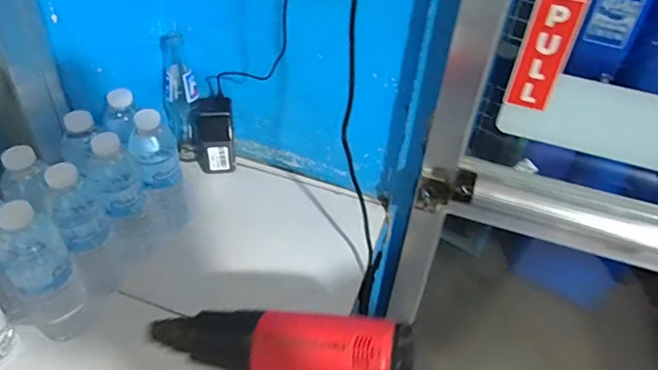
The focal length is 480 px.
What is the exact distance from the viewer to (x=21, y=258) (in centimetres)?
52.5

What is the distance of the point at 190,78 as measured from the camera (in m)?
0.761

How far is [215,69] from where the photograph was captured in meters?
0.748

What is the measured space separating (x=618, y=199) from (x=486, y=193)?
17.3cm

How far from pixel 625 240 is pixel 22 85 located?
0.743m

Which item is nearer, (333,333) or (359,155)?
(333,333)

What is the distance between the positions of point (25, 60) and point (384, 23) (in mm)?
435

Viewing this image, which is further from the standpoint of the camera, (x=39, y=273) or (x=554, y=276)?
(x=554, y=276)

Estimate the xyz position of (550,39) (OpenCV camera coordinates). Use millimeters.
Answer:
(247, -164, 516)

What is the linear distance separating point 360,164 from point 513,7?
35.7cm

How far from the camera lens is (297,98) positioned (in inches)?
29.71

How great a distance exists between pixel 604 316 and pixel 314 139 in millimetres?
1298

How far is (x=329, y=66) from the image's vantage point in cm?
69.7

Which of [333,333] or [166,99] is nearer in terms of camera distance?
[333,333]

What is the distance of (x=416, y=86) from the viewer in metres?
0.636

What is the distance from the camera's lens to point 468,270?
5.729ft

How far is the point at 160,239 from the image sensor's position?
70.0 centimetres

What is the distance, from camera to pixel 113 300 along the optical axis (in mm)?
658

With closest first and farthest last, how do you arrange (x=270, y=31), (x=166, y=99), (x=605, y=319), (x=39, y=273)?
(x=39, y=273)
(x=270, y=31)
(x=166, y=99)
(x=605, y=319)

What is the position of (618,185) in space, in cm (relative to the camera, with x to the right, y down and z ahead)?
(40.8, -0.1, 66.3)

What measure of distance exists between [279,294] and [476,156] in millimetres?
337

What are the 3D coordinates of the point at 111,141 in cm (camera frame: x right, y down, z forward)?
(-25.9, -5.4, 58.7)

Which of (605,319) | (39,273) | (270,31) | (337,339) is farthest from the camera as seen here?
(605,319)
